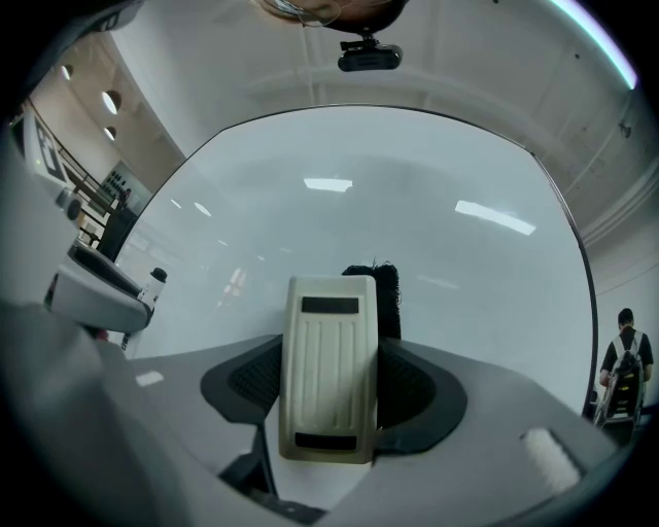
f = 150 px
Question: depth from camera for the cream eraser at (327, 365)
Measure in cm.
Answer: The cream eraser at (327, 365) sits 7.1cm from the camera.

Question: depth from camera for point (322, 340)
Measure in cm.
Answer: Point (322, 340) sits 7.5cm from the camera.

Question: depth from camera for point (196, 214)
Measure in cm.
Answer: Point (196, 214) sits 26.8cm from the camera.

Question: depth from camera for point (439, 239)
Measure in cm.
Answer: Point (439, 239) sits 14.5cm from the camera.

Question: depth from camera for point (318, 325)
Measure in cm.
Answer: Point (318, 325) sits 7.9cm from the camera.

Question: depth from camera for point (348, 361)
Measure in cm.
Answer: Point (348, 361) sits 7.0cm from the camera.

